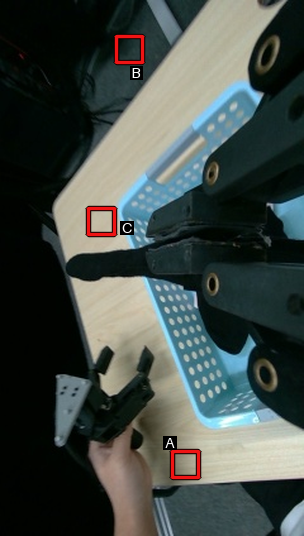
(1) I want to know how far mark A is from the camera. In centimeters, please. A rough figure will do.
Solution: It's 39 cm away.
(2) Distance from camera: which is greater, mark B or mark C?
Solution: Mark B is the more distant one.
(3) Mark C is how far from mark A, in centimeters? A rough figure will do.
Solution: They're about 42 cm apart.
